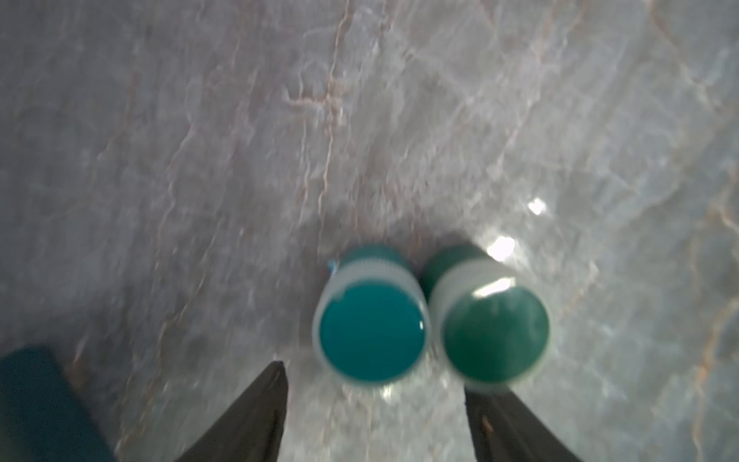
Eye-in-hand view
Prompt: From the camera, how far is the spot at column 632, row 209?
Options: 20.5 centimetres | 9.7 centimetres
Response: 9.7 centimetres

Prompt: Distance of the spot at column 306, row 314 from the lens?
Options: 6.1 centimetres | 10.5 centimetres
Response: 10.5 centimetres

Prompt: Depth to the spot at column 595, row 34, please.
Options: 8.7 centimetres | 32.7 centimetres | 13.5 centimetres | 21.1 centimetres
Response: 8.7 centimetres

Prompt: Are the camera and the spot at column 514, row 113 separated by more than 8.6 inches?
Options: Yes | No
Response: No

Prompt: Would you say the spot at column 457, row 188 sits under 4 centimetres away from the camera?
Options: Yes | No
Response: No

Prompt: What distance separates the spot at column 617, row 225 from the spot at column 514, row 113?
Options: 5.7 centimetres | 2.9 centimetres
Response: 5.7 centimetres

